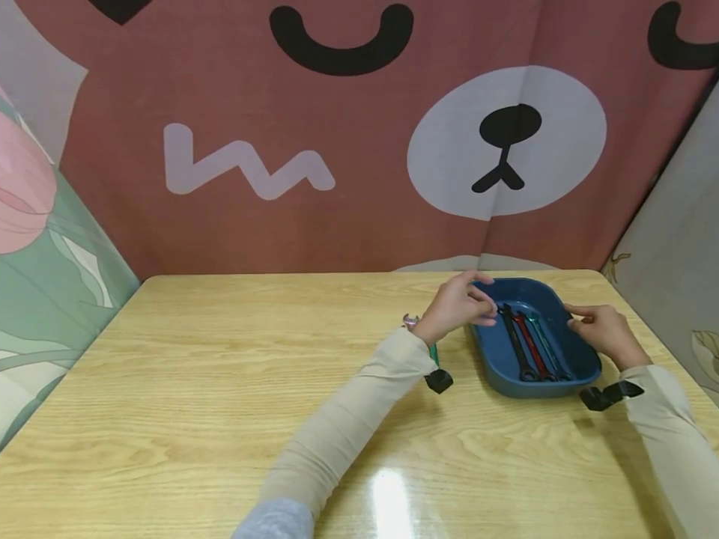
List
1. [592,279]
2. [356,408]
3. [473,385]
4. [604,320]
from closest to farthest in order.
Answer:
[356,408], [604,320], [473,385], [592,279]

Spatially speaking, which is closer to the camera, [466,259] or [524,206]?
[524,206]

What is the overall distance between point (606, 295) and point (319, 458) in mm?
637

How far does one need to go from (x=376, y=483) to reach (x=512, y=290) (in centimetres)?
42.9

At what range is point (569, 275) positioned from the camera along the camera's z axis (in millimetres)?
739

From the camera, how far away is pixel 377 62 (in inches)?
19.46

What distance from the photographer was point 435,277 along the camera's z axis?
2.453 feet

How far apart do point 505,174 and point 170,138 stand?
0.564 m

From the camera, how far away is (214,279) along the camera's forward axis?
2.568 feet

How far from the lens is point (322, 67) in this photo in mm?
502

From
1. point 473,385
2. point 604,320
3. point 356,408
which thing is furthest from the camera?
point 473,385

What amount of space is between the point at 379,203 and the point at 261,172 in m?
0.213

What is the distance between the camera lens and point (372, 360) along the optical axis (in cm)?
42.5

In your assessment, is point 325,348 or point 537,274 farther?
point 537,274

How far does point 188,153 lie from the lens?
611mm

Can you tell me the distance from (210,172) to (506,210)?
1.777 ft

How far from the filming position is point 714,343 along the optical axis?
0.490m

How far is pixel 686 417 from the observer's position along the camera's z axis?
1.187ft

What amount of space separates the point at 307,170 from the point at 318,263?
22.8 cm

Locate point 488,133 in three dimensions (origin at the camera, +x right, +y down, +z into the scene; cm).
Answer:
(20.9, -24.4, 55.9)

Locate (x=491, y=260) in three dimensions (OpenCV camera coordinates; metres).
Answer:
(0.288, -0.022, 0.754)

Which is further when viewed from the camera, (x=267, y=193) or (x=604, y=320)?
(x=267, y=193)

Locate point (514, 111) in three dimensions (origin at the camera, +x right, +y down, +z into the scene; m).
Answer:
(0.241, -0.273, 0.538)
